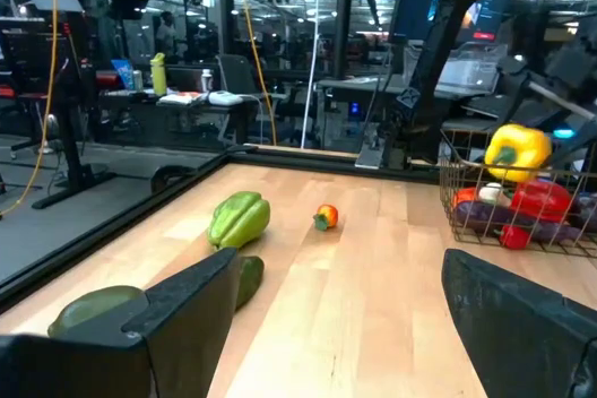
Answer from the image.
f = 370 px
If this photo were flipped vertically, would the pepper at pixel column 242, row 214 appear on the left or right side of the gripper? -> left
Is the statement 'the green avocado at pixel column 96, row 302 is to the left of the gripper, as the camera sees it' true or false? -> true
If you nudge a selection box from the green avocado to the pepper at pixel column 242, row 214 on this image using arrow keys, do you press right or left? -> right
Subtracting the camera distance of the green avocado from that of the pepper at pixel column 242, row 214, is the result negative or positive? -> positive
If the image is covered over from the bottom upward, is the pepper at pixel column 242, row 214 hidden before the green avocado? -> no
